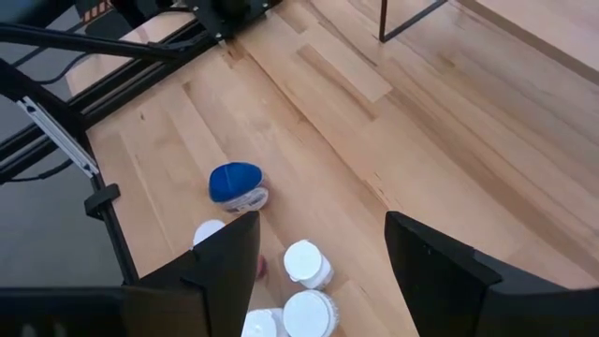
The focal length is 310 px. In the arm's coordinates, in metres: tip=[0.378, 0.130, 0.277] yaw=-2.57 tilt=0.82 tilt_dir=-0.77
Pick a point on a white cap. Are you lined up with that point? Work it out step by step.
White cap: pixel (302, 260)
Going straight down, the gripper lands at: (363, 285)
Error right in the image ≈ -0.056 m
Error up in the image ≈ 0.019 m
Image right, in the arm's axes = (cos(yaw), sin(yaw)) = (cos(-2.57), sin(-2.57)) = (-0.841, -0.541)
Image up, in the arm's axes = (-sin(yaw), cos(yaw)) = (0.541, -0.841)
Move = error right × image right + error up × image up = -0.056 × (-0.841, -0.541) + 0.019 × (0.541, -0.841) = (0.057, 0.014) m
Target = tip + move = (0.378, 0.130) + (0.057, 0.014) = (0.435, 0.144) m
Distance to move = √(0.057² + 0.014²) = 0.059 m
Lined up (within 0.02 m)? 0.059 ≥ 0.02, so no
